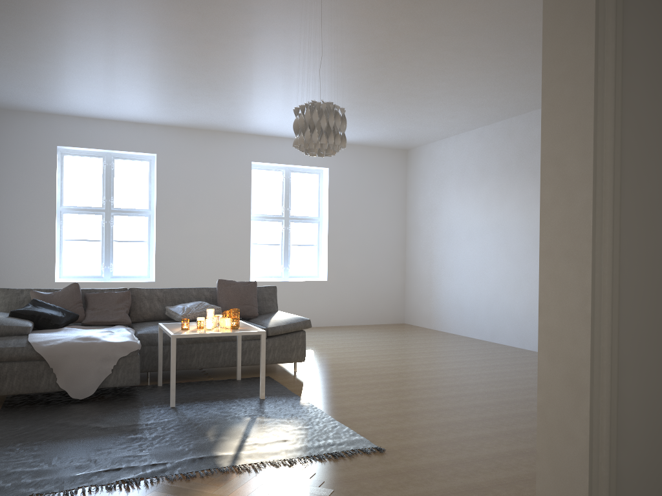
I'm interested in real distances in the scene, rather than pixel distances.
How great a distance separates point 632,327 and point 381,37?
3.82 m

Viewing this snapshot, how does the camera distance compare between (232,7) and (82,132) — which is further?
(82,132)

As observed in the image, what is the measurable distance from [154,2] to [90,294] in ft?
8.58

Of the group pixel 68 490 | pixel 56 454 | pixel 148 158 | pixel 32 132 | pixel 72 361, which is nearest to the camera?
pixel 68 490

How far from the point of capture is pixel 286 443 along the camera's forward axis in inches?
127

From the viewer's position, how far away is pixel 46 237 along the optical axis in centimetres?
714

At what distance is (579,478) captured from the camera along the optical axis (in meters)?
1.17

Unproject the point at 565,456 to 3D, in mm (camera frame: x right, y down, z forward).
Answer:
(493, 421, 1206)

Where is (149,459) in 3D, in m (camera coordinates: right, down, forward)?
(-0.93, 1.04, 2.93)

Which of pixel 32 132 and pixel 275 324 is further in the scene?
pixel 32 132

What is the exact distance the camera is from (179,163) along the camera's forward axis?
779 centimetres

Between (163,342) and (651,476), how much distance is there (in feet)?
13.3

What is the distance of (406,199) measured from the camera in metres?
9.22

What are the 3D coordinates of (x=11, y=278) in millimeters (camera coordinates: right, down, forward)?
(-3898, 264, 6990)

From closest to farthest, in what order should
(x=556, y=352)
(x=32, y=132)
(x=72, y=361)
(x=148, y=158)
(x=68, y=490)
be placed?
(x=556, y=352), (x=68, y=490), (x=72, y=361), (x=32, y=132), (x=148, y=158)

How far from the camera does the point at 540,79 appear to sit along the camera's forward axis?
5.49 metres

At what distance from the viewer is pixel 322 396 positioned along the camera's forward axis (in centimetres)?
434

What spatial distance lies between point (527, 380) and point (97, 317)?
3.80m

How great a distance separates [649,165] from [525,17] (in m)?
3.34

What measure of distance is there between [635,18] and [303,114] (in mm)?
2714

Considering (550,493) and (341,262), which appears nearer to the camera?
(550,493)

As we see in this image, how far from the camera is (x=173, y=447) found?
311cm

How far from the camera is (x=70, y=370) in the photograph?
3982 mm
